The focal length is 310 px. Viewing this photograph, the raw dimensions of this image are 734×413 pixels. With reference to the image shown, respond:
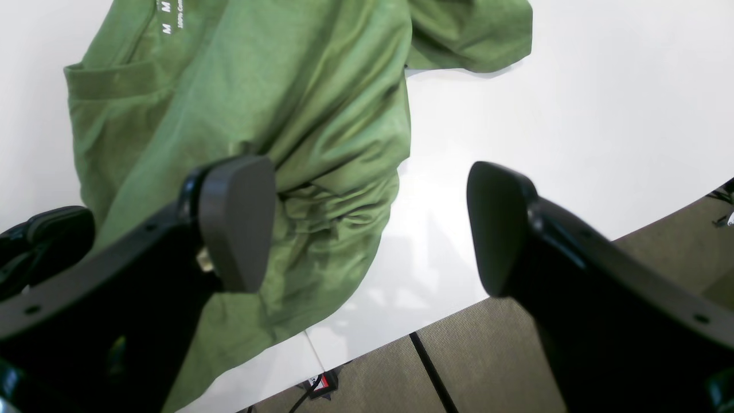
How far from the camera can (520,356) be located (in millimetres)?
1127

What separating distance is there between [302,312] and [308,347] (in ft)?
0.128

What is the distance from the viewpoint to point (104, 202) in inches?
9.13

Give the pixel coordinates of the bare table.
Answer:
(545, 115)

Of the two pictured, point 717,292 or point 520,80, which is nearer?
point 520,80

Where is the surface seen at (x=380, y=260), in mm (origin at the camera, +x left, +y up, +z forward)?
(-11, -45, 267)

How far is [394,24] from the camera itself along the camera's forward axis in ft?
0.637

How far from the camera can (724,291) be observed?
1.170 meters

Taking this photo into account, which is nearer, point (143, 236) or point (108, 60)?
point (143, 236)

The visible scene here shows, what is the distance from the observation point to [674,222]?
111.2cm

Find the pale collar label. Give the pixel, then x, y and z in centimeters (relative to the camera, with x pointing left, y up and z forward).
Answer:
(166,17), at (14.4, 13.5, 22.2)

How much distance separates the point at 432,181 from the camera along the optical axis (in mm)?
265

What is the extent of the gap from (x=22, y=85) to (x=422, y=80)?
29.7cm

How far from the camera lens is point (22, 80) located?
8.75 inches

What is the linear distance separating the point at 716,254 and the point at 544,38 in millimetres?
1488

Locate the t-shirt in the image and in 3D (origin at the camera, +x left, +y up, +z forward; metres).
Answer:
[258,115], at (0.059, 0.049, 0.169)

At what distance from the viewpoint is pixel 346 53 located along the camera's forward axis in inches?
7.55

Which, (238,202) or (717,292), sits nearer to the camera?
(238,202)

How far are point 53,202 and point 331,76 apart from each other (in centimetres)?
23.2

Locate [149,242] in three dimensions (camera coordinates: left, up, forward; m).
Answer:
(0.043, -0.007, 0.062)
